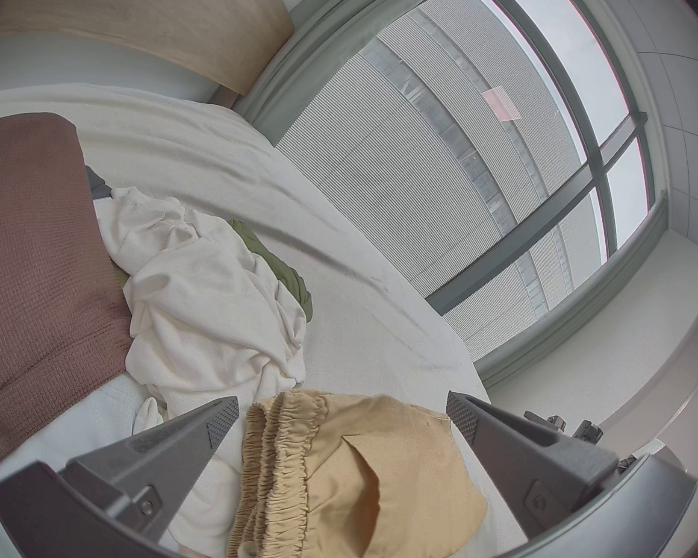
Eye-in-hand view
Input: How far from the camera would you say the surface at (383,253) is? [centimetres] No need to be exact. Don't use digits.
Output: One hundred twenty-eight centimetres
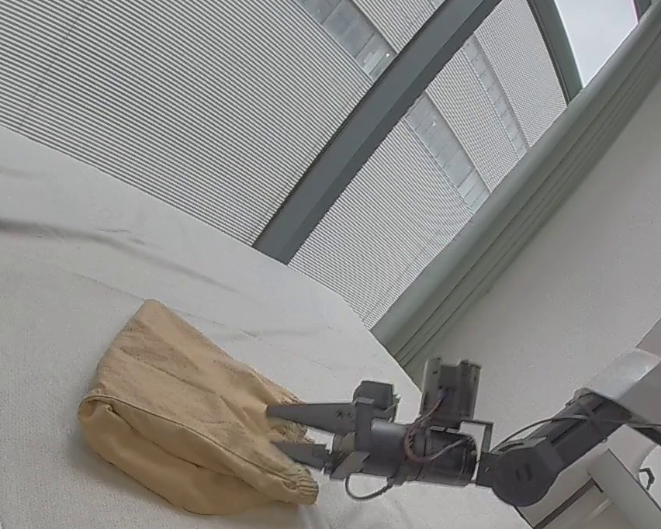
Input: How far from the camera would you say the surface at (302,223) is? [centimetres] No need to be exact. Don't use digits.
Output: One hundred fifty centimetres
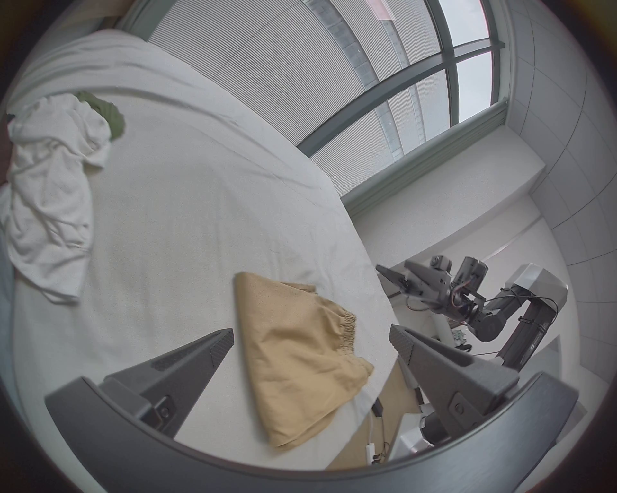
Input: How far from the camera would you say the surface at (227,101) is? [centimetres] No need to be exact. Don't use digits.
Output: Fifty-four centimetres
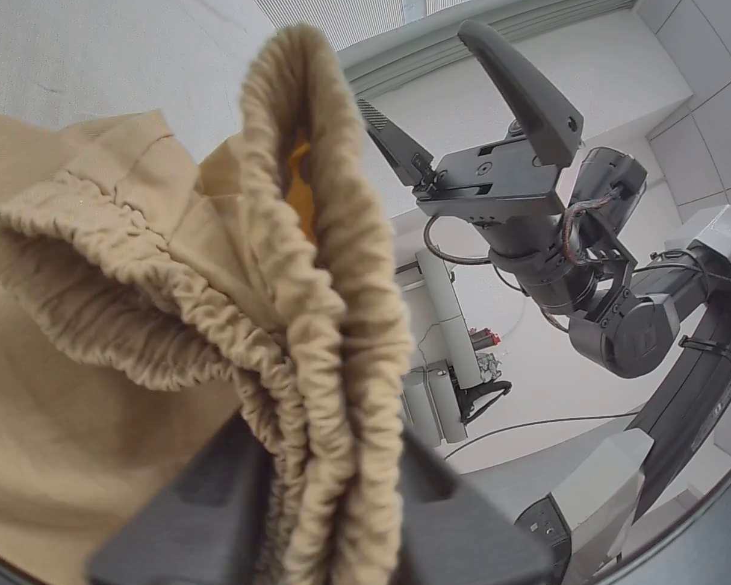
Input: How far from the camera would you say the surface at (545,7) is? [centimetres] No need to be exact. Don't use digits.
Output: One hundred twenty-four centimetres
